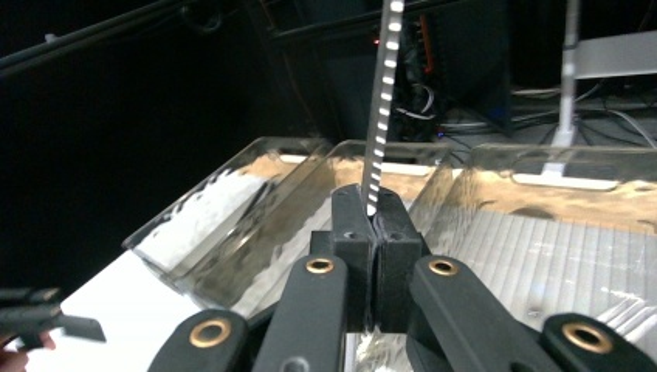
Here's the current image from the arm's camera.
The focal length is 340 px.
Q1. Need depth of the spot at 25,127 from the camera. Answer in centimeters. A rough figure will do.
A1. Estimated at 63 cm.

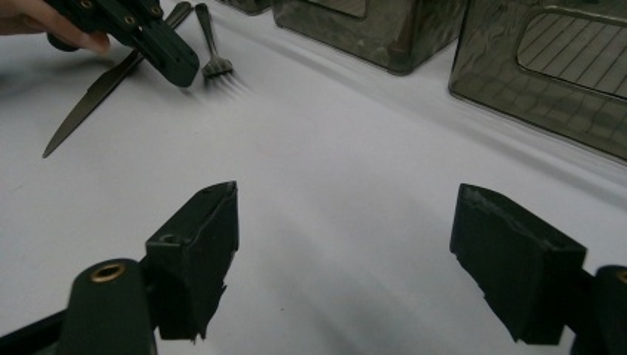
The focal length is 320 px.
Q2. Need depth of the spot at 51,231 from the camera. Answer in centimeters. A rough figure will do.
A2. Estimated at 17 cm.

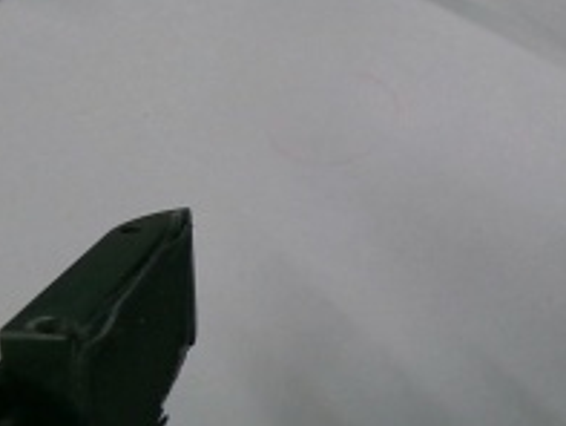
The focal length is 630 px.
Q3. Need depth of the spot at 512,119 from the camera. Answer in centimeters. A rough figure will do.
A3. Estimated at 17 cm.

